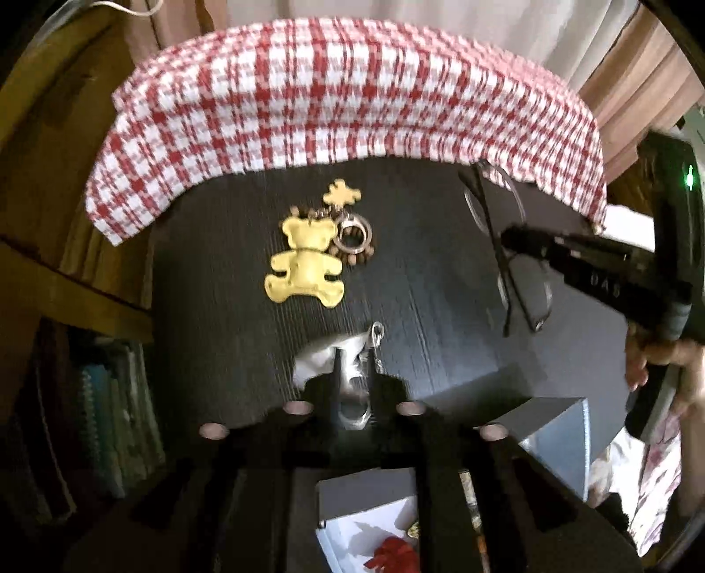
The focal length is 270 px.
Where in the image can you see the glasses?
(497, 246)

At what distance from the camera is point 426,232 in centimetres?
24.1

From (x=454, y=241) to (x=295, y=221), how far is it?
0.479 ft

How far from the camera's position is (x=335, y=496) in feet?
0.462

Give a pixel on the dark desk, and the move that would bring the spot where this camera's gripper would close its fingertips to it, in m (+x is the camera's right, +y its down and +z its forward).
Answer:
(419, 281), offset (0.058, -0.042, 0.095)

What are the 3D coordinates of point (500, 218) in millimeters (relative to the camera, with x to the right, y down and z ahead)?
(165, -80, 261)

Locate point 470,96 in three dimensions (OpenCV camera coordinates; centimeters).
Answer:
(11.2, -18.2, 18.8)

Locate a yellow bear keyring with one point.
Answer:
(306, 267)

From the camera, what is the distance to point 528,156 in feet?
0.899

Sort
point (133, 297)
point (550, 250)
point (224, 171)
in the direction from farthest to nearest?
1. point (133, 297)
2. point (224, 171)
3. point (550, 250)

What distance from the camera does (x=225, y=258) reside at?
21.0cm

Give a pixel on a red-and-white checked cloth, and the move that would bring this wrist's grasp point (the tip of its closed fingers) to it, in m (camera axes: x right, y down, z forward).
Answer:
[343,92], offset (-0.006, -0.192, 0.043)

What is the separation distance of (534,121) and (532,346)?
25.5 cm

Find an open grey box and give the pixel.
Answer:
(365, 493)

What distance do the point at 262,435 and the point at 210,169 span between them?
24.2 cm

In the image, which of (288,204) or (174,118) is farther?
(288,204)

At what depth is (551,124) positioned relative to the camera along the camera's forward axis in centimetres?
21.9

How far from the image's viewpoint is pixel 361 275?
221 mm

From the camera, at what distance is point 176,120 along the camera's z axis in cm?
14.6

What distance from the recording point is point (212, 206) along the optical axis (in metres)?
0.222

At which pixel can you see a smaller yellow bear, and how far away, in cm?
[341,194], 23.5 cm

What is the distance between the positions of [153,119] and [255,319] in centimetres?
18.4

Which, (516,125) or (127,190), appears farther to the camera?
(516,125)
